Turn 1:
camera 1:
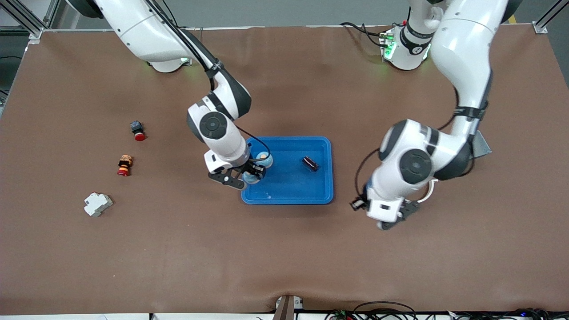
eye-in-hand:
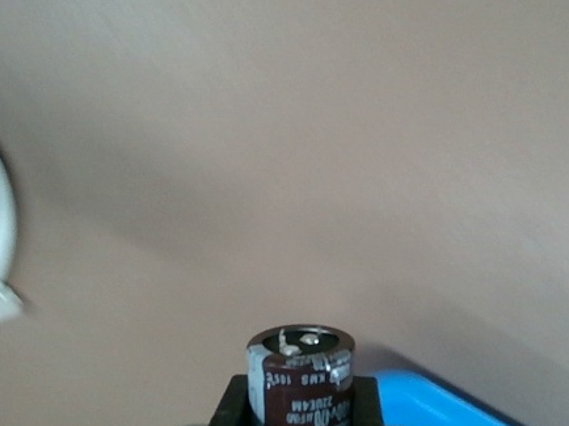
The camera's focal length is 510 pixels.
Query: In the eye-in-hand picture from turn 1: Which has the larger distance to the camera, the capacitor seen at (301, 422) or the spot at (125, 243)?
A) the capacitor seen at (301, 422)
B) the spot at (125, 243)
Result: B) the spot at (125, 243)
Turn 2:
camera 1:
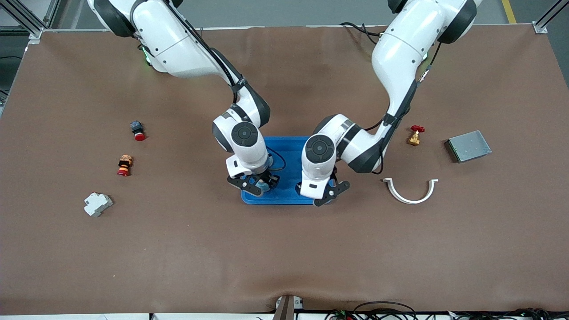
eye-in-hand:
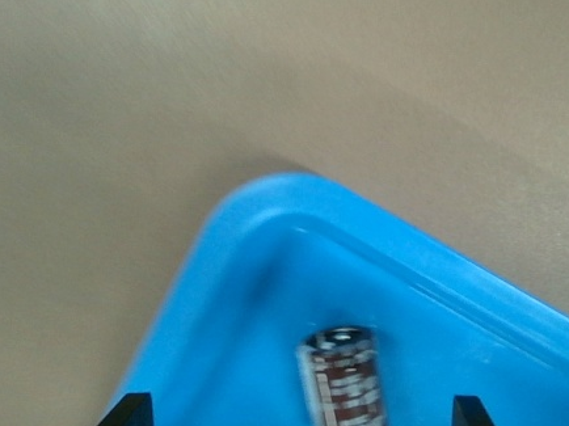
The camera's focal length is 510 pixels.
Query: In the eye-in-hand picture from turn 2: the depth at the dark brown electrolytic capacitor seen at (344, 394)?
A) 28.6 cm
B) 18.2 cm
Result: B) 18.2 cm
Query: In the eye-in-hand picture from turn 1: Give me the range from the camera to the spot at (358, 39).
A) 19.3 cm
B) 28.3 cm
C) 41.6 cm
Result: B) 28.3 cm
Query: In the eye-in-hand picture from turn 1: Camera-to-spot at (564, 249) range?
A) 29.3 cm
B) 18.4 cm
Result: A) 29.3 cm
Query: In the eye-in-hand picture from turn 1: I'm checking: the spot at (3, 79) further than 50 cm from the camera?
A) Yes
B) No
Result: B) No
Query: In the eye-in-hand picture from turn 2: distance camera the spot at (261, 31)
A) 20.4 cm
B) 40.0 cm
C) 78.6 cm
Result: A) 20.4 cm
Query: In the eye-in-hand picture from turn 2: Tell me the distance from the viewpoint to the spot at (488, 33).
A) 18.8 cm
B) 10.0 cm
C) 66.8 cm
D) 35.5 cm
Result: A) 18.8 cm
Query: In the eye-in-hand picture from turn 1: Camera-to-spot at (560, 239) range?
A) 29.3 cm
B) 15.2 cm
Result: A) 29.3 cm
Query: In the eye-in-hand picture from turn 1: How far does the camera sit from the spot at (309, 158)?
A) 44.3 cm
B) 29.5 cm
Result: B) 29.5 cm
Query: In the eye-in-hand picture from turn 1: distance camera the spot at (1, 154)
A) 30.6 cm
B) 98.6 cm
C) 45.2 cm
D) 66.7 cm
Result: A) 30.6 cm
